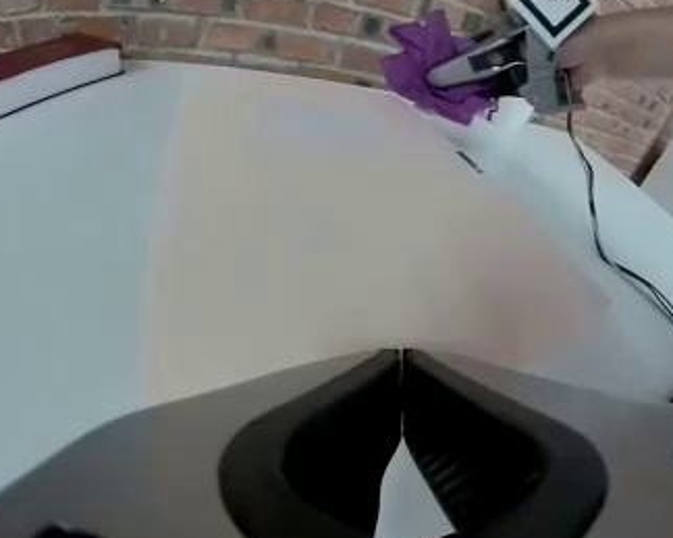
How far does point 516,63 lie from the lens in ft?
0.80

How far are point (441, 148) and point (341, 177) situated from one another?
19.2 cm

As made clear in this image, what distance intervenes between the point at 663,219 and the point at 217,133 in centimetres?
78.5

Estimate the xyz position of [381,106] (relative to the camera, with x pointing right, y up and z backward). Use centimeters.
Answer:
(6.9, 27.5, -48.5)

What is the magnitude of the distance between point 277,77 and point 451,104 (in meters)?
0.34

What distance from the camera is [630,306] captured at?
248mm

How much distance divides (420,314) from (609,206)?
44.9cm

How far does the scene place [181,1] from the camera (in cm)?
40.1

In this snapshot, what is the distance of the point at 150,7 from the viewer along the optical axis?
0.40 m

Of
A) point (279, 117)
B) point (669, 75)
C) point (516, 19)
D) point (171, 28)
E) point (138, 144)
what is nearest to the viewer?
point (669, 75)

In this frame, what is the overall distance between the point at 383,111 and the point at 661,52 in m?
0.40

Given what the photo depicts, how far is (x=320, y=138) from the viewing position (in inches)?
14.33

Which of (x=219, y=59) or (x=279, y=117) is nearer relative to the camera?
(x=279, y=117)

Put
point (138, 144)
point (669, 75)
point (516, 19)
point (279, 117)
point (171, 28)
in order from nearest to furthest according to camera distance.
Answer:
point (669, 75) < point (516, 19) < point (138, 144) < point (279, 117) < point (171, 28)

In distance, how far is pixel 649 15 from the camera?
13.3 centimetres

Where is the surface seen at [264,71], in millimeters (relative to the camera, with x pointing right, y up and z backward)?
(-147, 355, -514)

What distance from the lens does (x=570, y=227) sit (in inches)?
12.96

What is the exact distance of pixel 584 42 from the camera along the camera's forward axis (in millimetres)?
188

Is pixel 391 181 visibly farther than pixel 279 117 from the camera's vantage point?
No

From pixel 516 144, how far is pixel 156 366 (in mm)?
611

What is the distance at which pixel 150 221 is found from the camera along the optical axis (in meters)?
0.23

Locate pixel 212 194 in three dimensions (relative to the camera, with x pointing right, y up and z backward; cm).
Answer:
(-10.6, 6.0, -26.2)

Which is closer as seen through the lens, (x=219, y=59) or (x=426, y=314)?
(x=426, y=314)
